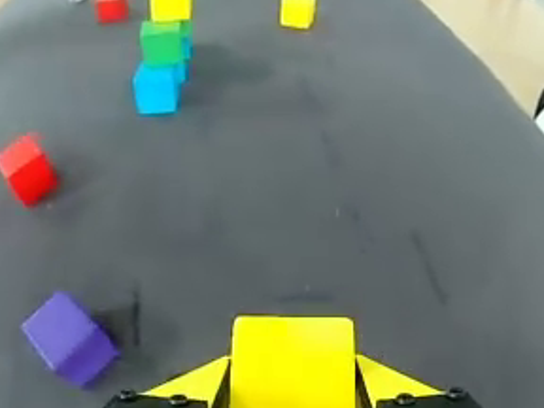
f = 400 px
In this photo, of the spot at x=152, y=140 and the spot at x=442, y=339, the more distant one is the spot at x=152, y=140.
In this photo, of the spot at x=208, y=53 and the spot at x=170, y=184, the more distant one is the spot at x=208, y=53.
In this photo, of the spot at x=91, y=157 and the spot at x=63, y=59, the more distant one is the spot at x=63, y=59.
The depth of the spot at x=522, y=223 is 23.3 centimeters.
The real-world distance between the spot at x=91, y=157 and the spot at x=208, y=53 is approximately 16.1 centimeters.
